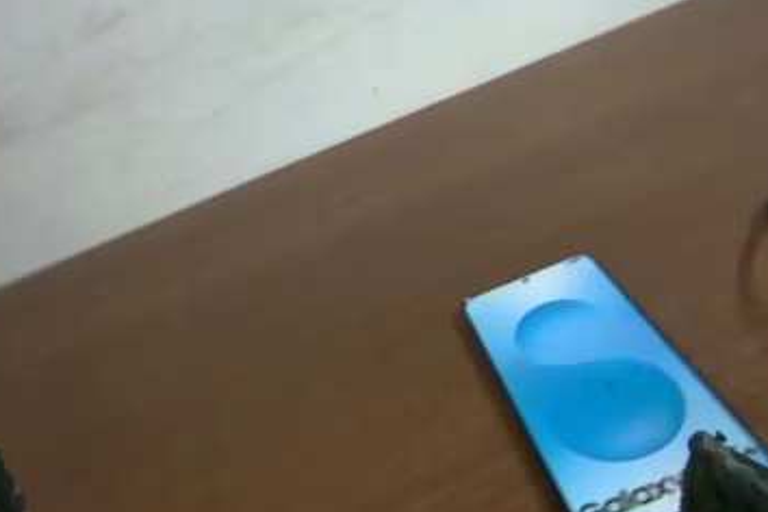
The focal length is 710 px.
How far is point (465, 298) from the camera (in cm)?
40.1
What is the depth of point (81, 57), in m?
0.558
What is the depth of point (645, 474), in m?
0.265
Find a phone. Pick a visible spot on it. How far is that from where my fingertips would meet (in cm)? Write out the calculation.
Where the fingertips would meet: at (345, 484), depth ≈ 9.5 cm
Phone: at (615, 400), depth ≈ 29.7 cm
Forward = object depth − fingertip depth = 29.7 − 9.5 = 20.2 cm
Right of the fingertips ≈ 11.2 cm
Down from the fingertips ≈ 3.6 cm
Total distance = √(forward² + right² + down²) = √(20.2² + 11.2² + 3.6²) = 23.4 cm
